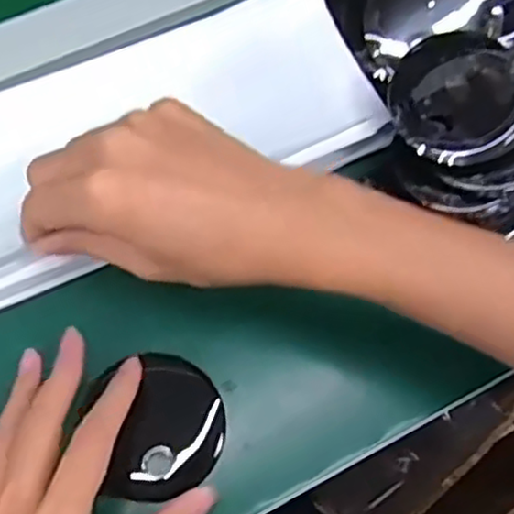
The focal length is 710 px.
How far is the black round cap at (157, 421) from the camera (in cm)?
38.3
